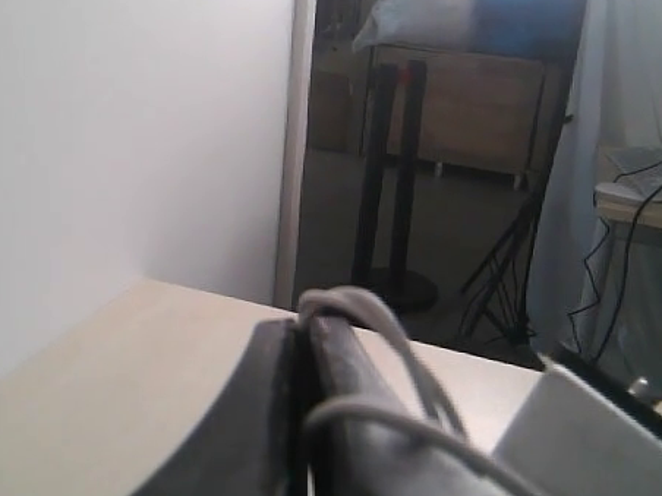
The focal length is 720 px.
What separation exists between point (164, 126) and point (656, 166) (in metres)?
1.331

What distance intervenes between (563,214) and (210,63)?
1483 millimetres

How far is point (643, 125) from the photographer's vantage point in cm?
204.0

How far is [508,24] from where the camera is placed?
3399mm

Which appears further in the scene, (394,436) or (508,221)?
(508,221)

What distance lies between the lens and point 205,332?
0.883 m

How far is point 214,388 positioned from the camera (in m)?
0.778

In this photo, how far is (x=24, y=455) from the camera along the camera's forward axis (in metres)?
0.652

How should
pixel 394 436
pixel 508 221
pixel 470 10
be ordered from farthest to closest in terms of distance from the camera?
pixel 508 221
pixel 470 10
pixel 394 436

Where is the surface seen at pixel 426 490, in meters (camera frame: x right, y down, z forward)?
(0.009, 0.023, 0.072)

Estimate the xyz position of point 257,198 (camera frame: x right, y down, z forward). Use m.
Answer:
(-0.141, -0.095, 1.363)

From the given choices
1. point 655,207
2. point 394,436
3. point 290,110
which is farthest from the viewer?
point 655,207

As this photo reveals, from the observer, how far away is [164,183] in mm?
994

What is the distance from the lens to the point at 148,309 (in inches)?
36.28

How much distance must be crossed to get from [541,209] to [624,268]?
2.160ft

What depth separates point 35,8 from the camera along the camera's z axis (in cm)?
66.6

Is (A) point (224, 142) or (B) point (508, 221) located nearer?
(A) point (224, 142)

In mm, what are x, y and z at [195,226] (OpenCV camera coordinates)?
(-213, -34, 1125)

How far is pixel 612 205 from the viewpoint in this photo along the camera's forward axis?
5.233 ft

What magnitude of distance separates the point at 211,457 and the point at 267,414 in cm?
1.0

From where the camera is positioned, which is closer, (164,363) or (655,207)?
(164,363)

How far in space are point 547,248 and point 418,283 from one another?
652 mm

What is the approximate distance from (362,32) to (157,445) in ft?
10.418
